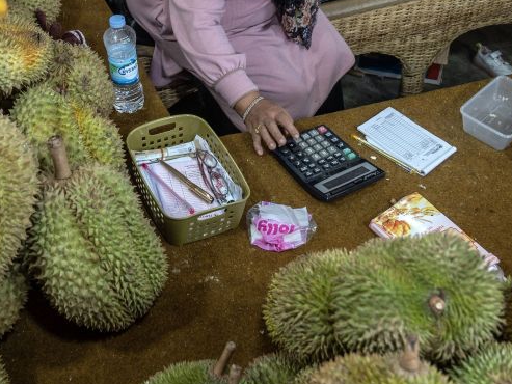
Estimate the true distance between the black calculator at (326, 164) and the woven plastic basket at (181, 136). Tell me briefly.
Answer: Around 0.22m, point to point.
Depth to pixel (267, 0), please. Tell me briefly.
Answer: Roughly 2.20m.
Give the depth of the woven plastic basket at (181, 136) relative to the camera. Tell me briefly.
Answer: 1.72m or so.
